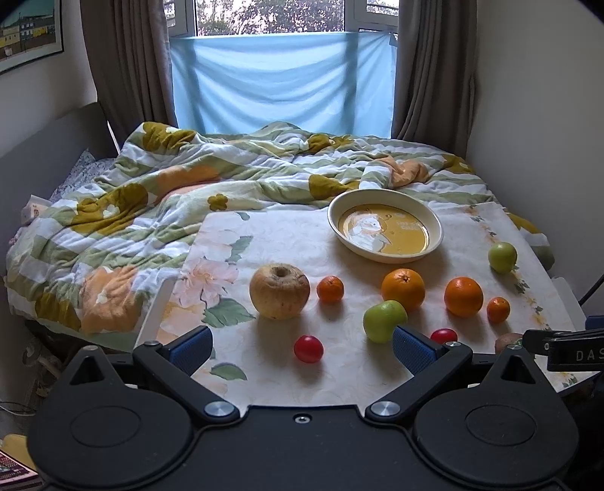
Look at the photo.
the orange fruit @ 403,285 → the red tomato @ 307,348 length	5.5 in
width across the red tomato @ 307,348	1.3 in
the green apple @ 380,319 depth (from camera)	11.7 in
